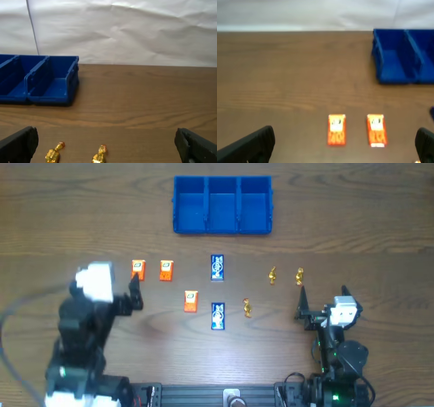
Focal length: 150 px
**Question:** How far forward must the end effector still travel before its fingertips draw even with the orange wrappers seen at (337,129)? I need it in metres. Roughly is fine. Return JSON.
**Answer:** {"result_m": 0.16}

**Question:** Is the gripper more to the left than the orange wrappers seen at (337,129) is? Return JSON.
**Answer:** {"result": false}

